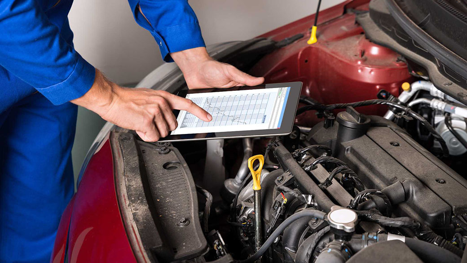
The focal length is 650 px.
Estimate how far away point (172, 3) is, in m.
1.23
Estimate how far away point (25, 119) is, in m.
1.30
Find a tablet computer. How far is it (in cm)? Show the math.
Location: (239, 113)
Edges: (159, 139), (298, 103)
Apparent size = sqrt((298 - 159)^2 + (139 - 103)^2) = 144 px
Real size: about 23.5 cm
Distance = focal length * real size / apparent size = 650 * 23.5 / 144 = 106.1 cm
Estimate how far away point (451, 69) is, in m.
1.07
